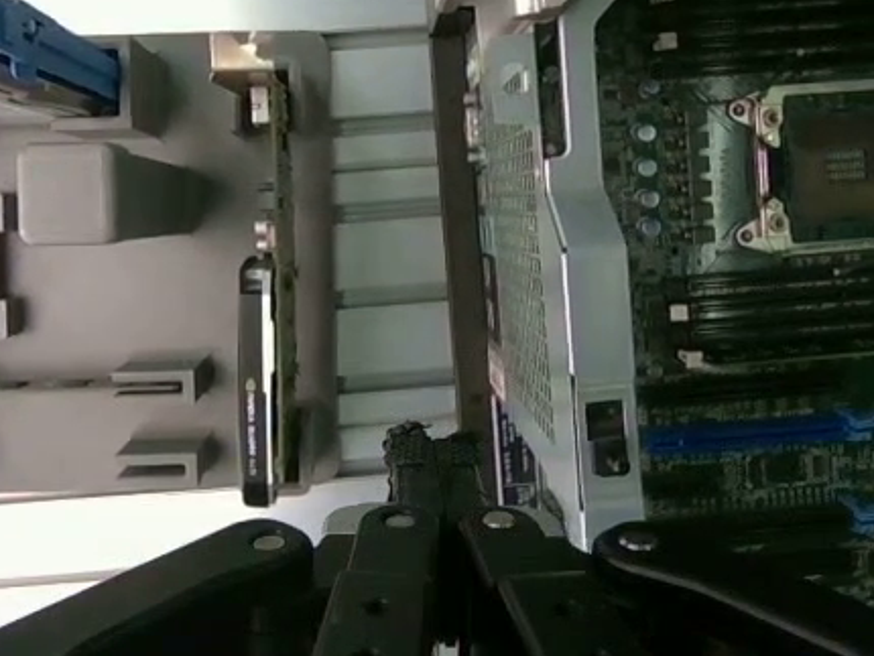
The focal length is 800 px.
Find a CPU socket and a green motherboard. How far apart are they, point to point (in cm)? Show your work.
CPU socket: at (848, 161), depth ~ 35.3 cm
Green motherboard: at (822, 126), depth ~ 35.3 cm
Difference in the image plane ~ 2.0 cm
Depth difference = 35.3 - 35.3 = 0.0 cm
Total distance = sqrt(difference in the image plane**2 + depth difference**2) = sqrt(2.0**2 + 0.0**2) = 2.0 cm
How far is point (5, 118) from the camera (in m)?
0.326
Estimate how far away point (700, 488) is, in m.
0.359
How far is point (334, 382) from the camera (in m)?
0.371
